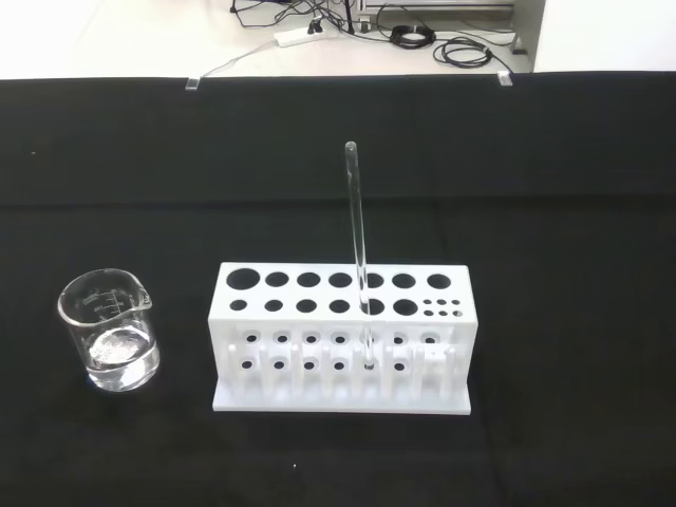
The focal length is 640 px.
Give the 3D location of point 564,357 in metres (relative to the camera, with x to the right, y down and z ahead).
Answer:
(0.216, 0.100, 0.628)

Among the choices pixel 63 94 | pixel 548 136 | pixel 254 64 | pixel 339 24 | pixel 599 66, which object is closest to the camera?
pixel 548 136

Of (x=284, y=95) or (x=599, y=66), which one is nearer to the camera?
(x=284, y=95)

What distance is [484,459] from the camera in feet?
1.789

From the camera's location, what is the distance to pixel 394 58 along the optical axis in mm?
2617

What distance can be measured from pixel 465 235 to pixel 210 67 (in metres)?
2.020

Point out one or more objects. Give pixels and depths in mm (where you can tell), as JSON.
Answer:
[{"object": "holed white rack", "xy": [342, 338], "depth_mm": 579}, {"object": "clear glass rod", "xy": [357, 252]}]

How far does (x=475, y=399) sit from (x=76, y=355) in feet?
1.250

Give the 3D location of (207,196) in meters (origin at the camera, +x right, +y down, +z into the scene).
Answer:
(-0.169, -0.072, 0.816)

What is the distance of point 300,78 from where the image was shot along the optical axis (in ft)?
3.452

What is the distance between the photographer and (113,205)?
80.3 centimetres

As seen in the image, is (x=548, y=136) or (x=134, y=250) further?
(x=548, y=136)

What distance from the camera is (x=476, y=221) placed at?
78.3cm

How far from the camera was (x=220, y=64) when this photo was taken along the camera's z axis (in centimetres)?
255.0

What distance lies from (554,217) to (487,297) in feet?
0.563

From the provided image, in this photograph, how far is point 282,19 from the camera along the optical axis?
287.5 cm

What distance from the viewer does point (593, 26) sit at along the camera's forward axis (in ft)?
5.680

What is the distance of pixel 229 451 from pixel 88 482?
0.114m
